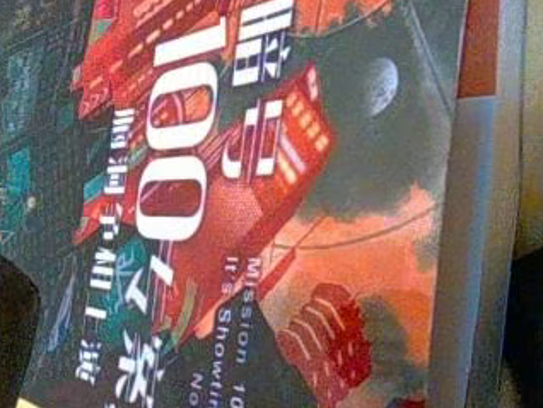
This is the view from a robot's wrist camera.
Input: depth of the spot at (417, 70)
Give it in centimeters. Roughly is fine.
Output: 10 cm.
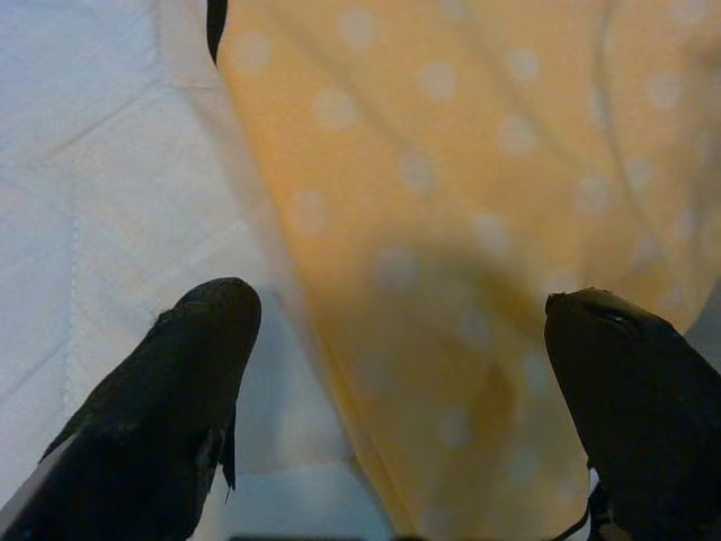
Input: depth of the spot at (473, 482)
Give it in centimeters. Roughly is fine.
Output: 12 cm.
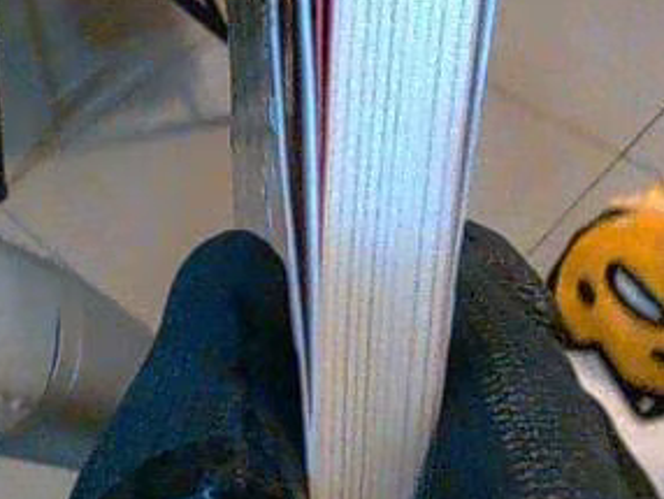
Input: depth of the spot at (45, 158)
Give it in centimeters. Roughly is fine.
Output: 120 cm.
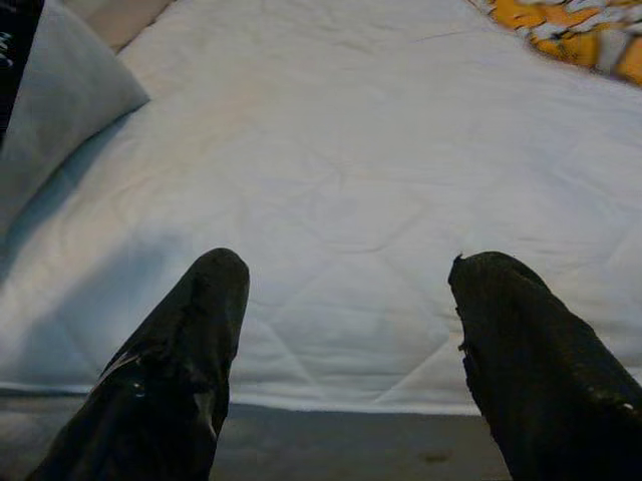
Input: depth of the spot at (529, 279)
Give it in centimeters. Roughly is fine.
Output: 8 cm.
